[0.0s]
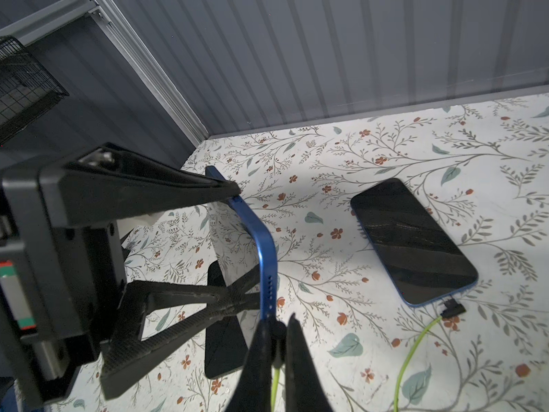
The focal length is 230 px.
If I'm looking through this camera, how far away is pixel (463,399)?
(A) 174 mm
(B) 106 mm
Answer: A
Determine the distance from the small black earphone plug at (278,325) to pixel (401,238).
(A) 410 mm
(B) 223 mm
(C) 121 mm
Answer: B
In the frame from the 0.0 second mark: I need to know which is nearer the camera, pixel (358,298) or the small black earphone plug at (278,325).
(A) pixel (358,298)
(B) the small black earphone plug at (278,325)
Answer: B
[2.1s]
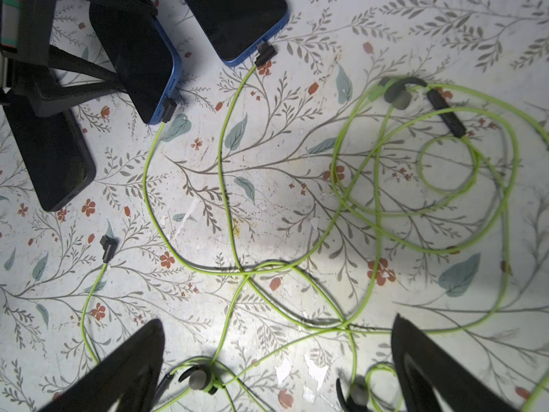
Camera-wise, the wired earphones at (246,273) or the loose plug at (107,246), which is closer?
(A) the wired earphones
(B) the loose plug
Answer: A
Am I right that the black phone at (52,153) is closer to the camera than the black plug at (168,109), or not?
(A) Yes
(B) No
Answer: B
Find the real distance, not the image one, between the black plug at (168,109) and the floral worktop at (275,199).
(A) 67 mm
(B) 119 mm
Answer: B
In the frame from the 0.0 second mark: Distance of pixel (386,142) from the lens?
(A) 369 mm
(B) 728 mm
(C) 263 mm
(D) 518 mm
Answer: A
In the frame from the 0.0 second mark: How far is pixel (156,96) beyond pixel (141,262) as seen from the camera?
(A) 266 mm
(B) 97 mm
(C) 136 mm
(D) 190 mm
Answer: D
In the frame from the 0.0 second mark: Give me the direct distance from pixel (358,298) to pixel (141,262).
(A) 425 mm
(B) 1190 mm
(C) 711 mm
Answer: A
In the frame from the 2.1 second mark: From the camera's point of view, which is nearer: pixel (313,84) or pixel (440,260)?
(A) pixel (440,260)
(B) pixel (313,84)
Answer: A
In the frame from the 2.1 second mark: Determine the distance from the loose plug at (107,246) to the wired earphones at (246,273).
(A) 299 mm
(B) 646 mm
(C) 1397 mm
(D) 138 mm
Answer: D
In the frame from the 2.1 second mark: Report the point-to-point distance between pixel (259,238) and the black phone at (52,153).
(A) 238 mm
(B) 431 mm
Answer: A
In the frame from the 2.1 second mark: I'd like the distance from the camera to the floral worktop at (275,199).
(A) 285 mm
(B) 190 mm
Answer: B
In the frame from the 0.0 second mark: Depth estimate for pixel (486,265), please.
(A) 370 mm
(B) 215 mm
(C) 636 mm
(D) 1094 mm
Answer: B
